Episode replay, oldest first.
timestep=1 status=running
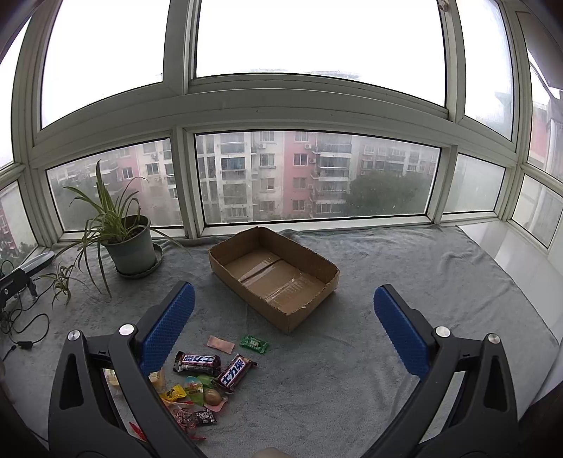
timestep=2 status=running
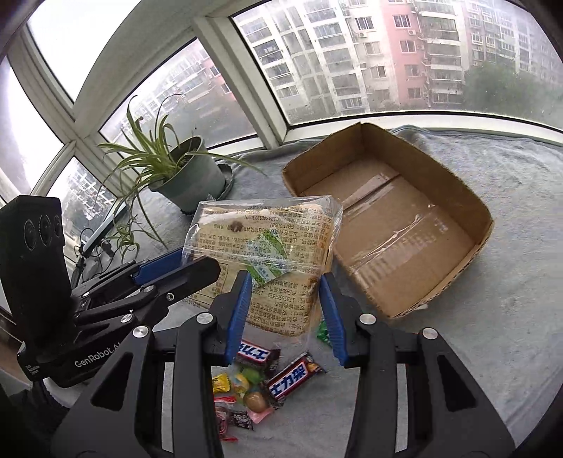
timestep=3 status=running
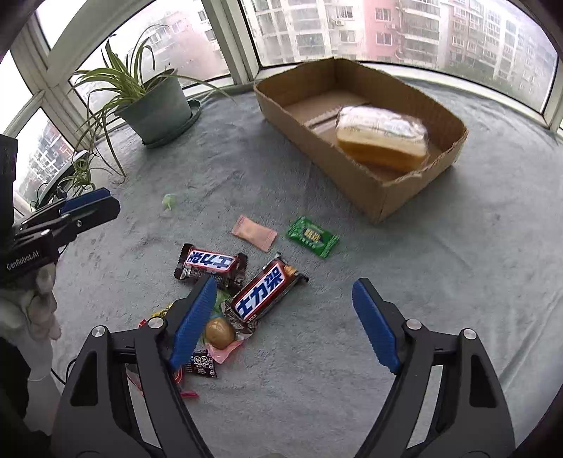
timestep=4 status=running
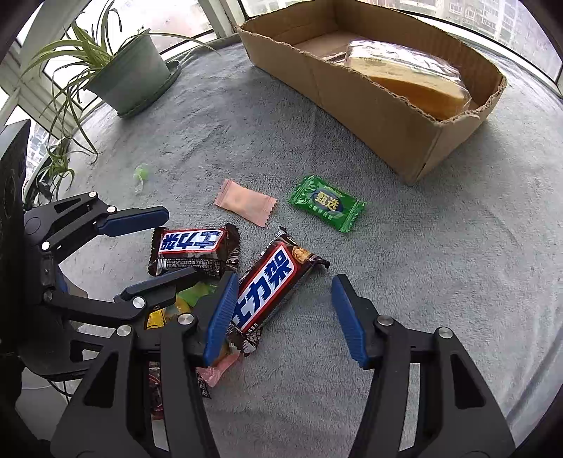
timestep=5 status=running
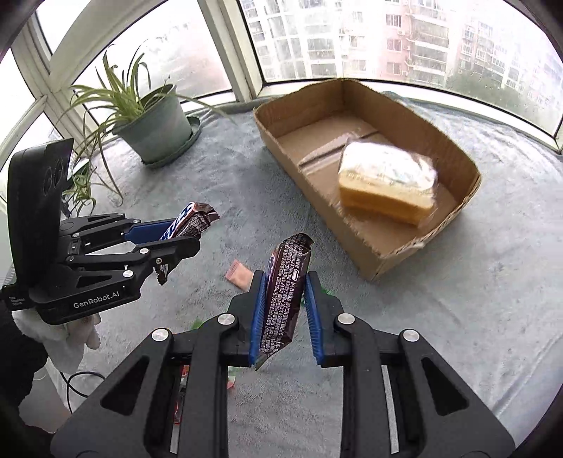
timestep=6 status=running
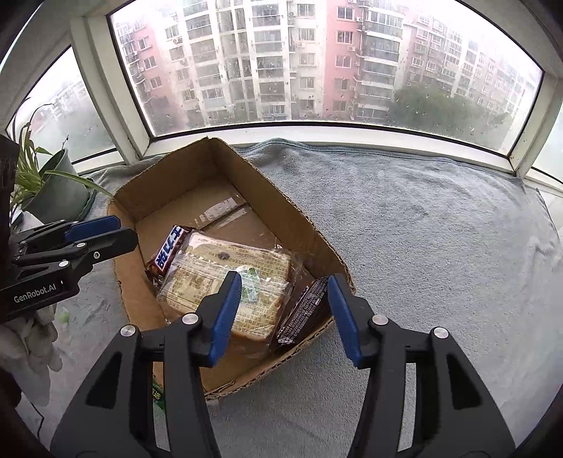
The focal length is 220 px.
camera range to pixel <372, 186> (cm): 28
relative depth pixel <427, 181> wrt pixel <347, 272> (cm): 13
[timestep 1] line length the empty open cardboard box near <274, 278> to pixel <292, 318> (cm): 15
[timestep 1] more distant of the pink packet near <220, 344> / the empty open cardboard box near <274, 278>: empty open cardboard box
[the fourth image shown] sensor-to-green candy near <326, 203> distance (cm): 14
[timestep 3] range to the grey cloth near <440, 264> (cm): 16
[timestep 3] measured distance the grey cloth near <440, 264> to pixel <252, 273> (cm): 18
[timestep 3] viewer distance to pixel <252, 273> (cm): 20
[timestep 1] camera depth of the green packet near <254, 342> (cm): 33
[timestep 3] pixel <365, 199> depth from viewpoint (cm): 18
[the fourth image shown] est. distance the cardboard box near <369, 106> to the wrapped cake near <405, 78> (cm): 6
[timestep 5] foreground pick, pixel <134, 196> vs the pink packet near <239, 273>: pink packet near <239, 273>
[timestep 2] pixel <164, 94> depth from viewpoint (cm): 42
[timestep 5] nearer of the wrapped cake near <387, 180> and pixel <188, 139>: wrapped cake near <387, 180>
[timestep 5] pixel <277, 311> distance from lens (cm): 11
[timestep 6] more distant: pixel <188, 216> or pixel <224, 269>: pixel <188, 216>
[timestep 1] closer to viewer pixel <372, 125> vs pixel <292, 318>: pixel <292, 318>
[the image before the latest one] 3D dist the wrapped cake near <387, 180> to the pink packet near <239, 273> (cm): 17
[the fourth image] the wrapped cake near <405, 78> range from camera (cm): 12
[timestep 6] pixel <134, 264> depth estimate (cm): 20
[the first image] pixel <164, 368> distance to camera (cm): 27
